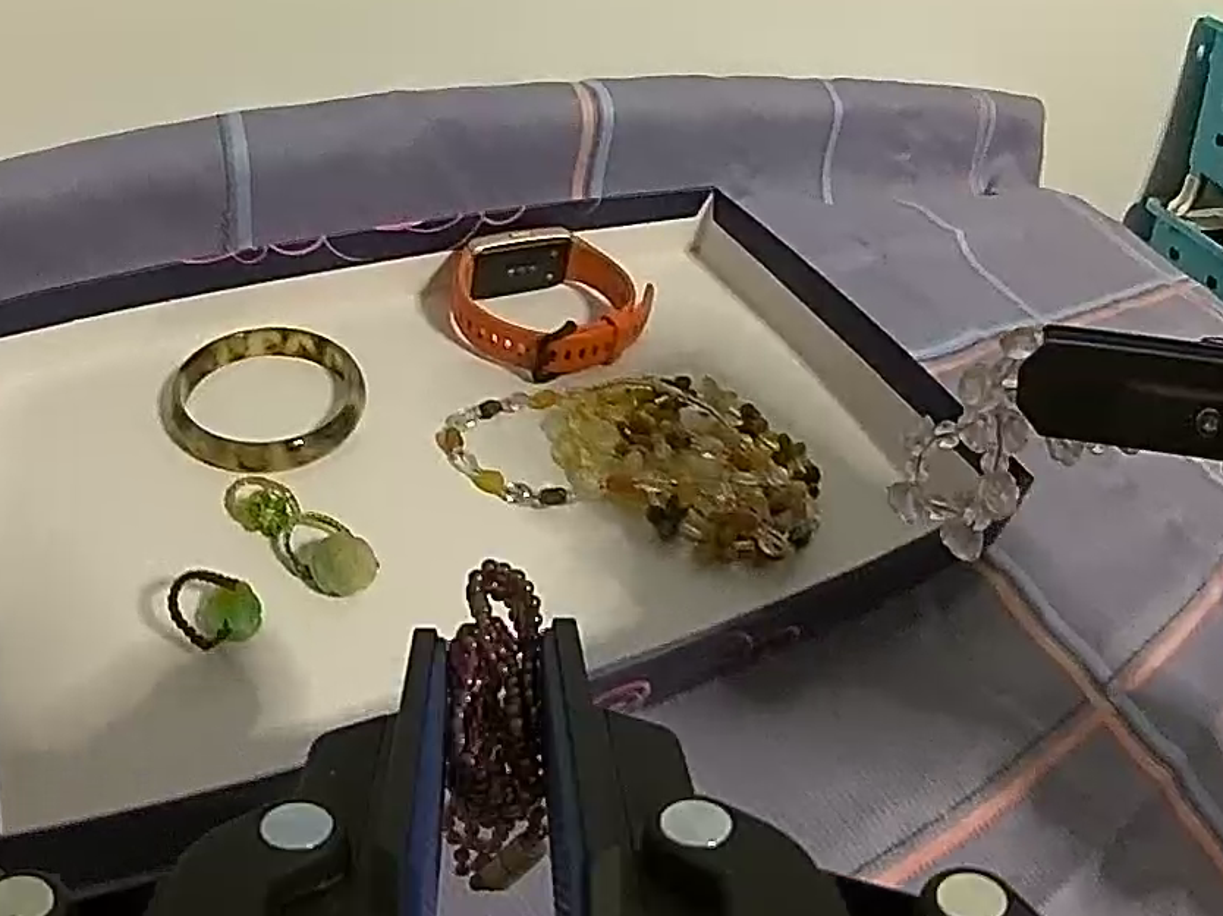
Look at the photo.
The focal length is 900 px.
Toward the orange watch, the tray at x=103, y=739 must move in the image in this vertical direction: up.
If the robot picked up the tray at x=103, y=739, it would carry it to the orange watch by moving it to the right in the frame.
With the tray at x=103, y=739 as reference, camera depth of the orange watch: farther.
